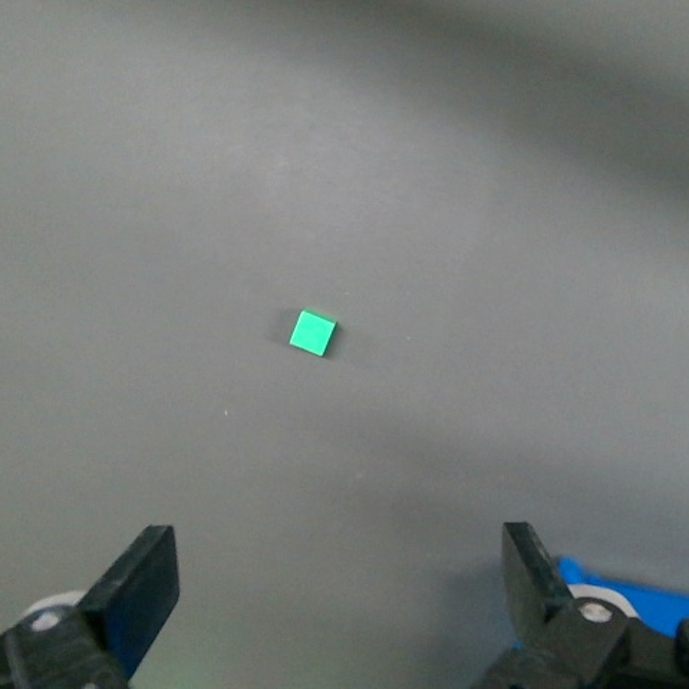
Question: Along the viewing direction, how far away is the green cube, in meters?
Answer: 0.573 m.

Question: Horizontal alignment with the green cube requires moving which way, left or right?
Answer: Left.

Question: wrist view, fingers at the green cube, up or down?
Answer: Up.

